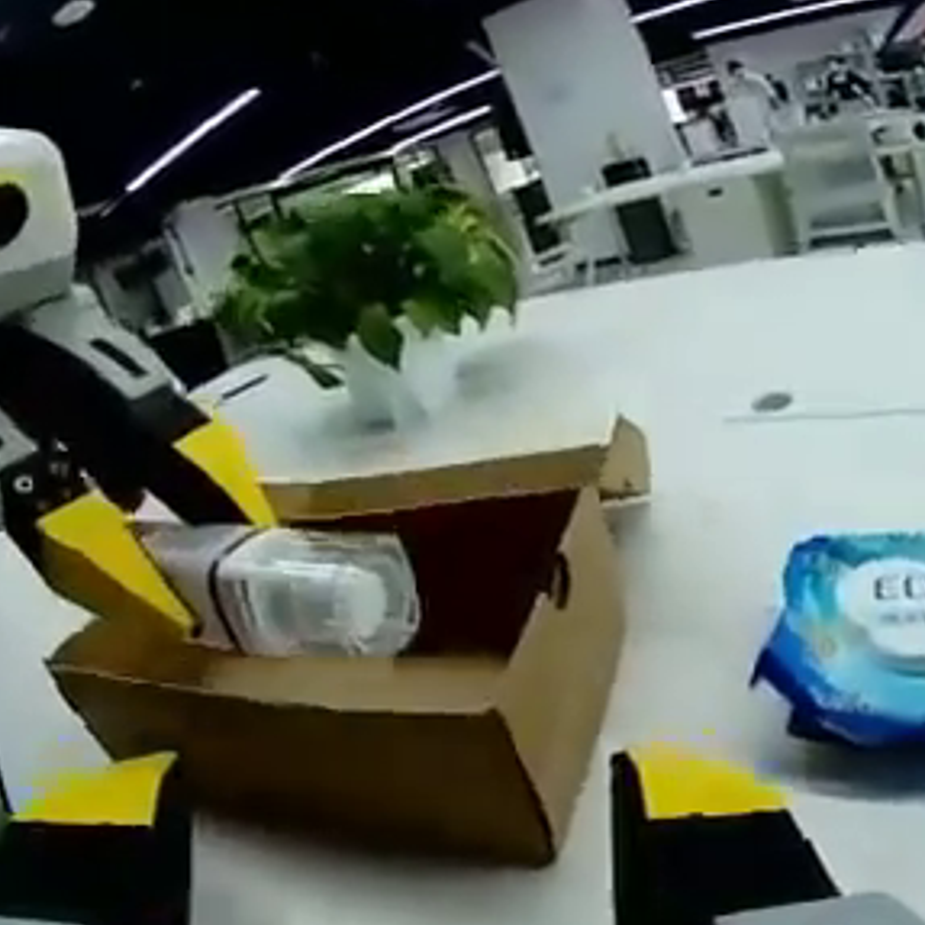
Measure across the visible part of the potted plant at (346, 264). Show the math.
Actual span ≈ 25.4 cm
Opposite edges: (275, 220), (456, 332)
Span in the image = √((456 − 275)² + (332 − 220)²) = 213 px
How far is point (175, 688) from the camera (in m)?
0.289
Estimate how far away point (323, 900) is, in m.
0.252
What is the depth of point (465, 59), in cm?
511.3
